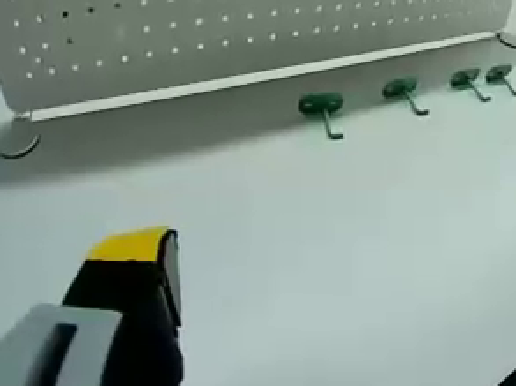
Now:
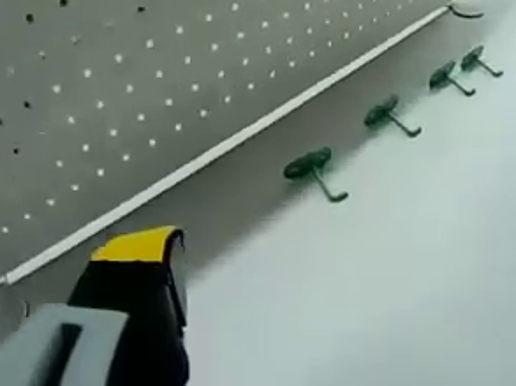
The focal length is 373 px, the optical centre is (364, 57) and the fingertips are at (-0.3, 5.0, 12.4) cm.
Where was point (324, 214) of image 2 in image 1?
[319, 144]
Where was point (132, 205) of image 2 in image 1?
[161, 95]
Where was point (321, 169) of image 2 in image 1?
[331, 113]
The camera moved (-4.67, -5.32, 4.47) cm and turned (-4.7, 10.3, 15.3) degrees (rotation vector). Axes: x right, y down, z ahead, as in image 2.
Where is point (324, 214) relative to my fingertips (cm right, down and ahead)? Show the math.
Same point in image 1: (319, 144)
Lens distortion: too large to triangulate
Depth ≈ 26.6 cm
Right of the camera ≈ -3.0 cm
Down from the camera ≈ 12.0 cm
Offset = (right, down, depth) - fingertips = (-3.0, 12.0, 26.6) - (-0.3, 5.0, 12.4) = (-2.7, 7.0, 14.2) cm
If I closed now, would that point be between the fingertips? no
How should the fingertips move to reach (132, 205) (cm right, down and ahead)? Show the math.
Same point in image 1: (161, 95)
Lens distortion: too large to triangulate
Depth ≈ 25.2 cm
Right of the camera ≈ -19.5 cm
Down from the camera ≈ 12.5 cm
Offset = (right, down, depth) - fingertips = (-19.5, 12.5, 25.2) - (-0.3, 5.0, 12.4) = (-19.2, 7.5, 12.8) cm
If I closed now, would that point be between the fingertips? no
